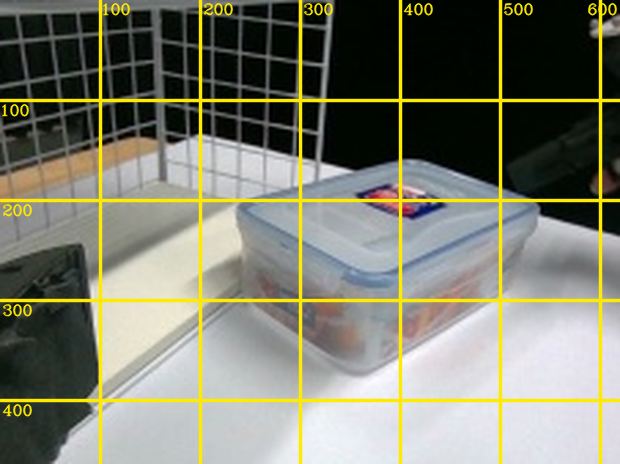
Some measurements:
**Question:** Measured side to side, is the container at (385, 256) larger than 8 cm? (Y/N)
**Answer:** Y

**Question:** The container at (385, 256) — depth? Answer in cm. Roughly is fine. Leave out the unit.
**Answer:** 33

